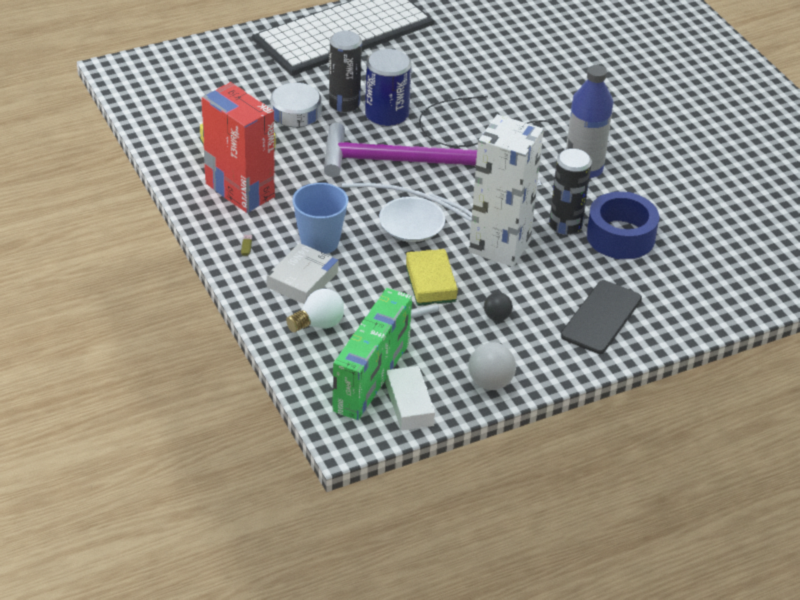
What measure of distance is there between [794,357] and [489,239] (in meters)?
1.109

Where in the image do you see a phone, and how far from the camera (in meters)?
(601,317), 2.594 meters

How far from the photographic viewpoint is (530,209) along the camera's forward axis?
8.742 feet

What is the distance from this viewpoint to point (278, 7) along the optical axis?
439.7 cm

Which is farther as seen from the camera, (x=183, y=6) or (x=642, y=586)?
(x=183, y=6)

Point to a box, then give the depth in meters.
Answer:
(238,147), 2.676 meters

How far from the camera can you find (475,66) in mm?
3068

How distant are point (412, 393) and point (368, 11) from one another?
3.168 feet

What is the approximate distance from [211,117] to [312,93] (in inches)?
11.27

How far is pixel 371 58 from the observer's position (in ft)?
9.457

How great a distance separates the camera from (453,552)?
3.135 meters

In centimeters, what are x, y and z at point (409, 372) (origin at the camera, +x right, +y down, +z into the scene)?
(1.3, 10.1, 246.7)

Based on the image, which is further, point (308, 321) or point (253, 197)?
point (253, 197)

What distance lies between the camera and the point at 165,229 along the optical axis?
3.754m

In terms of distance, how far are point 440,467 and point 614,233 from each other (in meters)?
0.776

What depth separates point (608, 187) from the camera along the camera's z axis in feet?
9.297

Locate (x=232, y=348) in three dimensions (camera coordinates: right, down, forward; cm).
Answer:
(-33.2, 9.6, 349.5)

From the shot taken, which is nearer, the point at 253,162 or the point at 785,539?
the point at 253,162

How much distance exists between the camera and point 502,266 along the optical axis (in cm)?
268.2
